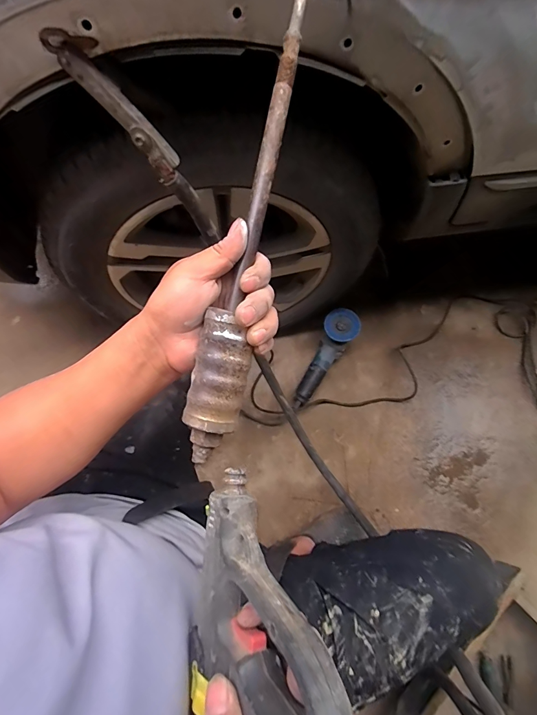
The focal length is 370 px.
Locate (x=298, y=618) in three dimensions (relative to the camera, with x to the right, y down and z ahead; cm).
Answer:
(1.8, 16.0, 22.5)

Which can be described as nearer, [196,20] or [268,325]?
[268,325]

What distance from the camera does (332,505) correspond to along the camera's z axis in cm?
100.8

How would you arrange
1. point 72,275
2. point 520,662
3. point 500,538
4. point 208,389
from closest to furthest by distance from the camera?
point 208,389, point 72,275, point 520,662, point 500,538

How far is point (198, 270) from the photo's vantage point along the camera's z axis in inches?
12.03

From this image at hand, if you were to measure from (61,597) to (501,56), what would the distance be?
0.690 metres

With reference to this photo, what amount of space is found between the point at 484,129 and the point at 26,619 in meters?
0.741

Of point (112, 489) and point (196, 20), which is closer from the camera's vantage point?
point (196, 20)

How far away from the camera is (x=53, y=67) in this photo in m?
0.397

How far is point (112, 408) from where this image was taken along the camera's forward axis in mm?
343

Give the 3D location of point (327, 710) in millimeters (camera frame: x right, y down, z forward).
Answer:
(29, 176, 183)

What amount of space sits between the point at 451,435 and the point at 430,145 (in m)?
0.802

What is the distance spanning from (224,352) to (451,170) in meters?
0.583

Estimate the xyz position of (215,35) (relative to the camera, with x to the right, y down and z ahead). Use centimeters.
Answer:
(-5.5, -33.4, 38.1)

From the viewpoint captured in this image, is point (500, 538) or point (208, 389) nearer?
point (208, 389)

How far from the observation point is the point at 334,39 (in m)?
0.398

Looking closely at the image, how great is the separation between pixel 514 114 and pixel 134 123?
516mm

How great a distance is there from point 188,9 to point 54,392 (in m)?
0.385

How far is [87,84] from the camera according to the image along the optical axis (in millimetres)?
397

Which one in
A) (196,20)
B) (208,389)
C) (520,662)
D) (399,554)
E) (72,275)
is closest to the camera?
(208,389)

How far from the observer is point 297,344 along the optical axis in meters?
1.157

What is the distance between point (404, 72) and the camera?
44.6 centimetres

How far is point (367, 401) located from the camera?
43.37 inches
